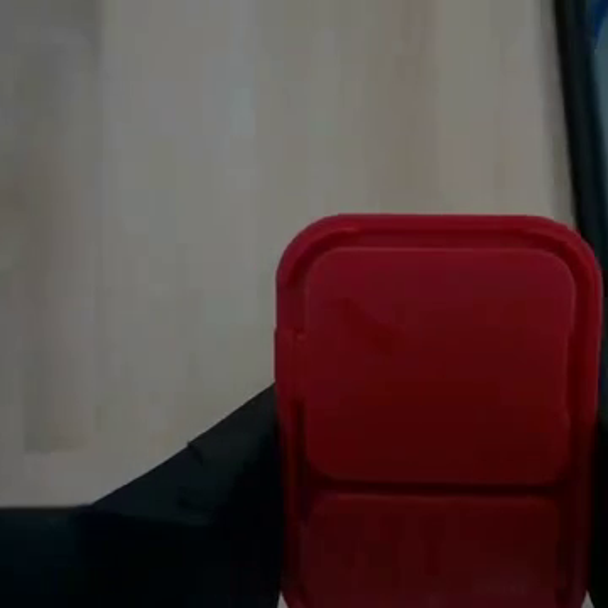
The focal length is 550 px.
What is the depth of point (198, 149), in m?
0.38
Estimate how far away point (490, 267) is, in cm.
7.7
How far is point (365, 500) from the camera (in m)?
0.08
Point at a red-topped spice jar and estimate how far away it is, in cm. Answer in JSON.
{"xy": [436, 365], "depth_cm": 7.8}
